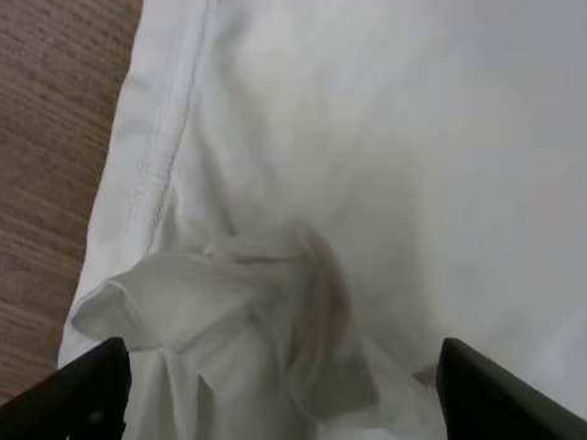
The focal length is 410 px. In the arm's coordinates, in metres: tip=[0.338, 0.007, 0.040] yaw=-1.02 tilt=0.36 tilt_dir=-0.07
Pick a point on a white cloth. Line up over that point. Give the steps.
White cloth: at (453, 120)
Where the gripper would land: (254, 288)
Offset right in the image ≈ 0.076 m
Offset up in the image ≈ 0.059 m
Image right, in the arm's axes = (cos(yaw), sin(yaw)) = (cos(-1.02), sin(-1.02)) = (0.523, -0.852)
Image up, in the arm's axes = (-sin(yaw), cos(yaw)) = (0.852, 0.523)
Move = offset right × image right + offset up × image up = 0.076 × (0.523, -0.852) + 0.059 × (0.852, 0.523) = (0.090, -0.034) m
Goal = tip + move = (0.338, 0.007) + (0.090, -0.034) = (0.428, -0.027) m
Distance to move = √(0.090² + (-0.034)²) = 0.096 m
Lined up before moving (within 0.02 m)? 0.096 ≥ 0.02, so no
